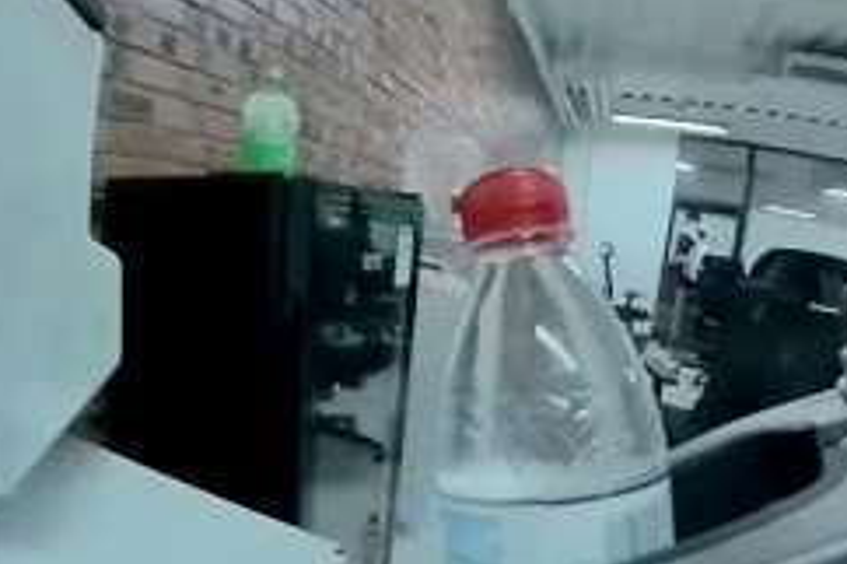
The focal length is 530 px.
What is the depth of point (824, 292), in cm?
117.7
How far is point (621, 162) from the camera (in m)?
4.861
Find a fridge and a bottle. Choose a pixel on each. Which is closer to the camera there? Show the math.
Fridge: pixel (271, 289), depth ≈ 65.1 cm
Bottle: pixel (558, 457), depth ≈ 11.6 cm
Comparison: 11.6 < 65.1
Answer: bottle
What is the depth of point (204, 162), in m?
0.969
